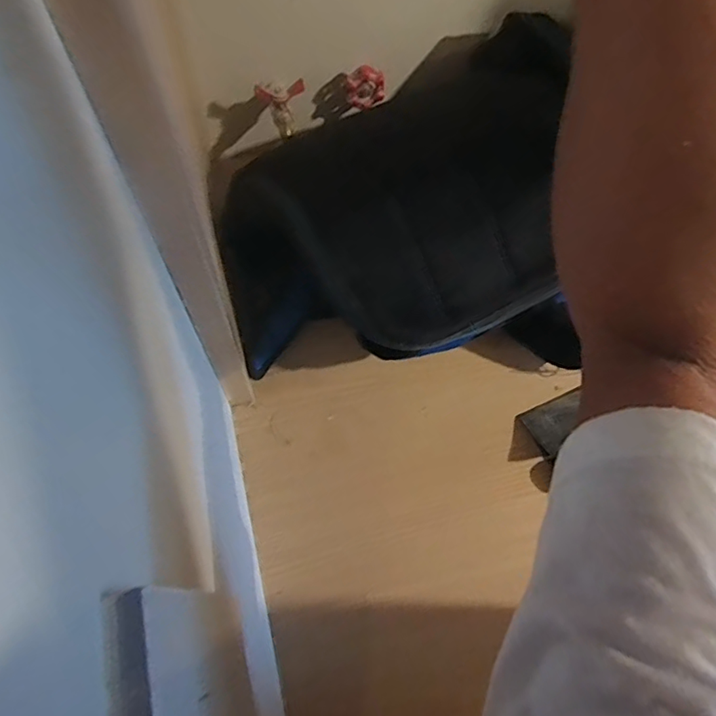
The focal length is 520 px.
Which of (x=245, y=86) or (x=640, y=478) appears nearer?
(x=640, y=478)

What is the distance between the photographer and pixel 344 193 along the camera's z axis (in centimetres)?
53.7

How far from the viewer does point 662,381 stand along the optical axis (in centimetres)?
18.6

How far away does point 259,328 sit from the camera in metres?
0.503

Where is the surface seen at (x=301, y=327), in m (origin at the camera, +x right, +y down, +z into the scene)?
(-0.058, -0.031, 0.534)

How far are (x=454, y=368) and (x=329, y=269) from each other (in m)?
0.207

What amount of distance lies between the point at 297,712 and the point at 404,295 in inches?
13.30

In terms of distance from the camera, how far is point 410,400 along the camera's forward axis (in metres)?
0.532

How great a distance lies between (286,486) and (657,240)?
1.255 ft

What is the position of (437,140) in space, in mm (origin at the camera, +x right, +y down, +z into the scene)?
(85, -232, 552)

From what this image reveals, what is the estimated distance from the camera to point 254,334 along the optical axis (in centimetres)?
49.9

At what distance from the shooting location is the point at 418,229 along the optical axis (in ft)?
1.801

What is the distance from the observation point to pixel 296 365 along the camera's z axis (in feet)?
1.751

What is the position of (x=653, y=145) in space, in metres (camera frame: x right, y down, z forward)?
(0.084, -0.060, 0.147)

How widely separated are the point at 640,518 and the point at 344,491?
346 mm

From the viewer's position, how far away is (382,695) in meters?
0.419

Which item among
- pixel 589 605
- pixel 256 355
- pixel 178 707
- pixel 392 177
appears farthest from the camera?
pixel 392 177

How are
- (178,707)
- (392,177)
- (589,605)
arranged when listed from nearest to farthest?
(178,707), (589,605), (392,177)

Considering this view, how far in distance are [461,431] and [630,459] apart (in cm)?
34.6

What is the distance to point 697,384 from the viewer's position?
0.184 metres

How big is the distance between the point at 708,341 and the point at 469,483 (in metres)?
0.343

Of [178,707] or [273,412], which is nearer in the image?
[178,707]

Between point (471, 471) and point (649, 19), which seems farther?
point (471, 471)
